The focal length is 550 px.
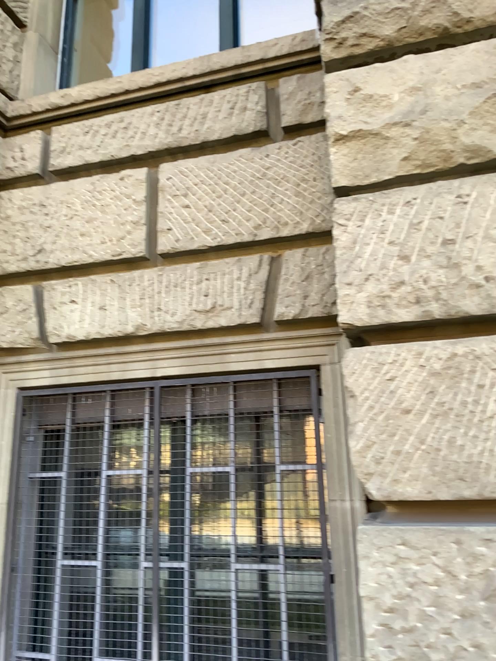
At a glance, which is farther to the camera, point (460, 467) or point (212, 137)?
point (212, 137)

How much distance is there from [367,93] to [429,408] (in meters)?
1.10

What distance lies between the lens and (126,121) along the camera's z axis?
8.61ft

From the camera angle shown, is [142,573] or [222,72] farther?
[222,72]

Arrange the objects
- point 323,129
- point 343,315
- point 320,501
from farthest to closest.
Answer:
1. point 323,129
2. point 320,501
3. point 343,315

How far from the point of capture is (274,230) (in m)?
2.25

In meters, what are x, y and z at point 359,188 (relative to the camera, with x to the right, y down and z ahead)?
(0.38, -0.45, 1.83)

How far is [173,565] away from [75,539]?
46 cm

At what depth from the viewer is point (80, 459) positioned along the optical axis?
7.90 ft

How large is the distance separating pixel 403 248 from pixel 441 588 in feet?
3.14

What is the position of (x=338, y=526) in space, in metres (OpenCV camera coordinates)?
(0.32, 0.72, 1.94)

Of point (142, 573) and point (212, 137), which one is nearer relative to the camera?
point (142, 573)

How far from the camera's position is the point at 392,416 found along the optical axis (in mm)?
1568

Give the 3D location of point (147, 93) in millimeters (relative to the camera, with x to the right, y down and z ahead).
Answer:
(-477, -1104, 2619)

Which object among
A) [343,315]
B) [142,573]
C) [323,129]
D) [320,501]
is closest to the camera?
[343,315]

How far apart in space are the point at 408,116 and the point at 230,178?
832mm

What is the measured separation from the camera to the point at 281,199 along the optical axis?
89.6 inches

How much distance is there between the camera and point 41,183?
106 inches

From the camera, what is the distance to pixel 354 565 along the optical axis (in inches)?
65.4

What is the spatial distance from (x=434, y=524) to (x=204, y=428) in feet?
3.59

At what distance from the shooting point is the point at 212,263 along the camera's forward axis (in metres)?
2.33

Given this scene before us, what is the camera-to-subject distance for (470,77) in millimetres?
1767

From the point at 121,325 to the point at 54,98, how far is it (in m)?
1.31
